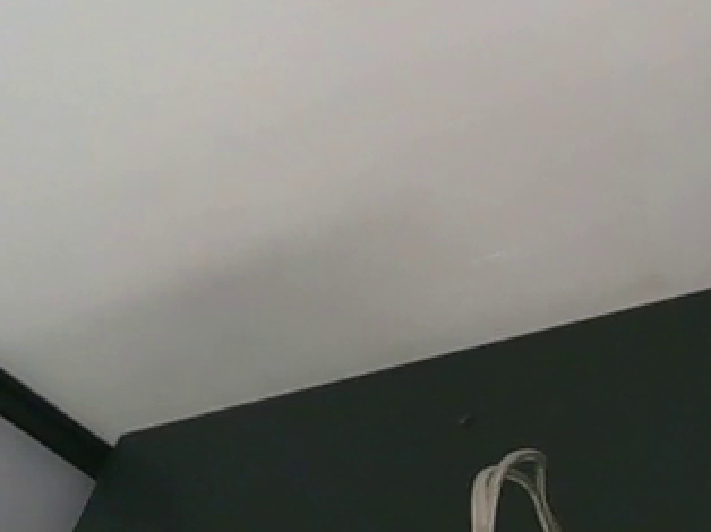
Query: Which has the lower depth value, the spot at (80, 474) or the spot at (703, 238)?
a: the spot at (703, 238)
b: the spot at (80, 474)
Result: a
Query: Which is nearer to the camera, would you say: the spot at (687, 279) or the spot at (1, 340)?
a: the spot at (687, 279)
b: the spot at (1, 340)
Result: a
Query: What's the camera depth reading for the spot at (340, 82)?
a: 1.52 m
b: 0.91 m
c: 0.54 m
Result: c
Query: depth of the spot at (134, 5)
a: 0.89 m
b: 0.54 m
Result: b
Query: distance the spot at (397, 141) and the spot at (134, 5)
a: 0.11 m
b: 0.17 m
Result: b
